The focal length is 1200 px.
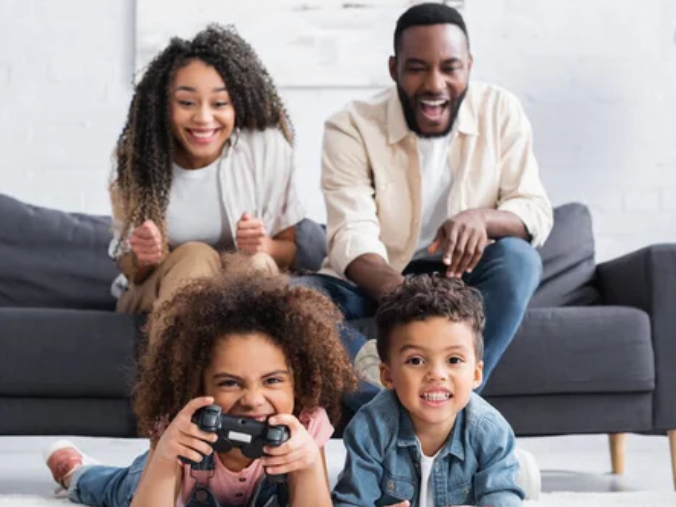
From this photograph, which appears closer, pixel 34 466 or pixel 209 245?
pixel 209 245

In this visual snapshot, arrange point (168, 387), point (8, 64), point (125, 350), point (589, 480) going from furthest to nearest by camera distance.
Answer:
point (8, 64) > point (589, 480) > point (125, 350) > point (168, 387)

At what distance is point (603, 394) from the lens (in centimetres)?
241

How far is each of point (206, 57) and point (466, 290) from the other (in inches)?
40.5

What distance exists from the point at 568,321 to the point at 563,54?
146 centimetres

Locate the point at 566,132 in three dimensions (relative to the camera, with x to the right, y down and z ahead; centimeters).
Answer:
(69, -37, 362)

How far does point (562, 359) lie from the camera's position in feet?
7.79

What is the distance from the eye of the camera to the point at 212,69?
94.4 inches

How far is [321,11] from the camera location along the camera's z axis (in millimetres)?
3610

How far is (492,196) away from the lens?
7.86 ft

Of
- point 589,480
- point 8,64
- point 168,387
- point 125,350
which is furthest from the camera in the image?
point 8,64

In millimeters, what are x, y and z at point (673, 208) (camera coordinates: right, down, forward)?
(1019, -137, 3639)

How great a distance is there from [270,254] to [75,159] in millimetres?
1452

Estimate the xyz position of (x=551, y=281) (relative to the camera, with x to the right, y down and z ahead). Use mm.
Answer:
(503, 66, 2825)

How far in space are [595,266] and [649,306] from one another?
1.31ft

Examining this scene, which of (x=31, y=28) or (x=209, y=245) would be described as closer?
(x=209, y=245)

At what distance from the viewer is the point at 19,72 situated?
11.9 feet

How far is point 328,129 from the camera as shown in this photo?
8.03ft

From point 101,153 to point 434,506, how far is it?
2.29 m

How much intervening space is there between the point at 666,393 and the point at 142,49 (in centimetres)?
194

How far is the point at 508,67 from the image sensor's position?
3.64m

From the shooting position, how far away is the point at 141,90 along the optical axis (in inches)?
96.8

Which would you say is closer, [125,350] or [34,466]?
[125,350]
